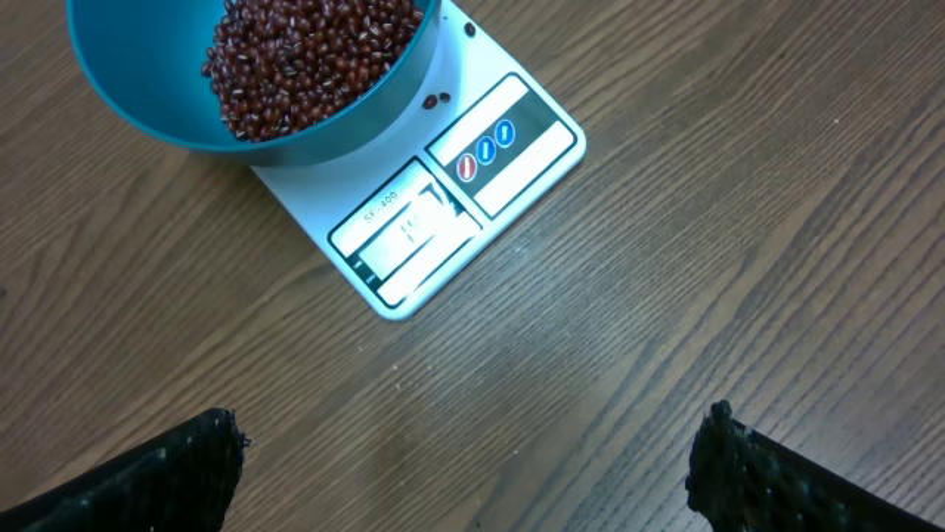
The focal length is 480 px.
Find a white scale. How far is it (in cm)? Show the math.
Pixel: (405, 206)
Opposite edges: (322, 250), (525, 70)
Size in pixels = √((525 - 322)² + (250 - 70)²) = 271 px
Physical size ≈ 15.2 cm
Depth = focal length × physical size / size in pixels = 480 × 15.2 / 271 = 26.9 cm
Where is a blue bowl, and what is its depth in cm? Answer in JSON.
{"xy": [142, 42], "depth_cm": 23.3}
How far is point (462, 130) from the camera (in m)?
0.268
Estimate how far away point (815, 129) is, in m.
0.271
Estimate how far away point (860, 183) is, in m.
0.264
